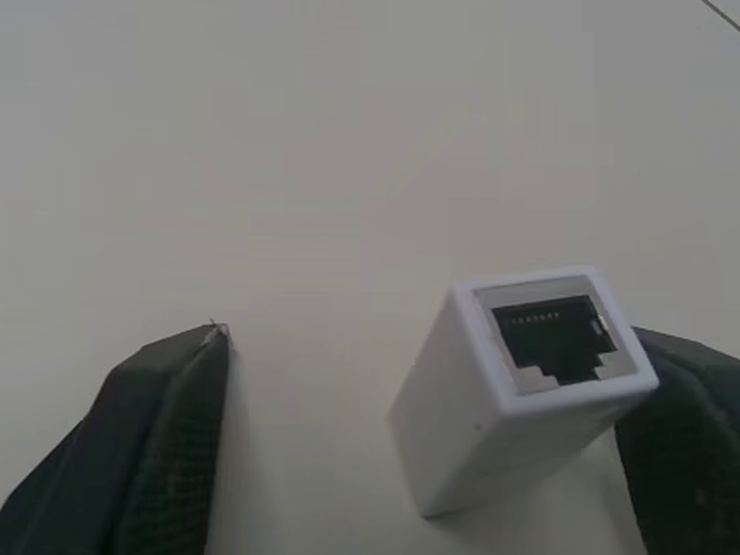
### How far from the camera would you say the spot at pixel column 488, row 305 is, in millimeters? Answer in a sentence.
The spot at pixel column 488, row 305 sits 76 millimeters from the camera.

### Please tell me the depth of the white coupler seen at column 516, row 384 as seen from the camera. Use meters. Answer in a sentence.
The z-distance from the camera to the white coupler seen at column 516, row 384 is 0.073 meters.

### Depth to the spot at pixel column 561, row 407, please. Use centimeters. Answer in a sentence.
The estimated depth of the spot at pixel column 561, row 407 from the camera is 7.3 centimeters.

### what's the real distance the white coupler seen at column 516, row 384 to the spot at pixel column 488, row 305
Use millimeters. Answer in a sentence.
The distance of the white coupler seen at column 516, row 384 from the spot at pixel column 488, row 305 is about 9 millimeters.

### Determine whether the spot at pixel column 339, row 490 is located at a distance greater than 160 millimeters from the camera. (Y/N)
N

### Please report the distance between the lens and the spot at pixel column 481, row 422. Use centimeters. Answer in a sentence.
Looking through the camera, the spot at pixel column 481, row 422 is about 7.5 centimeters away.

